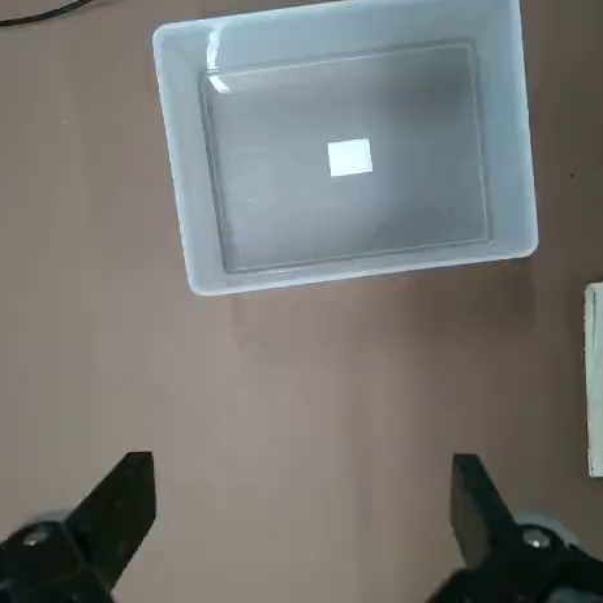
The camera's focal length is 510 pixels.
The real-world width of the small white label at column 349, row 156 is close to 1.8 in.
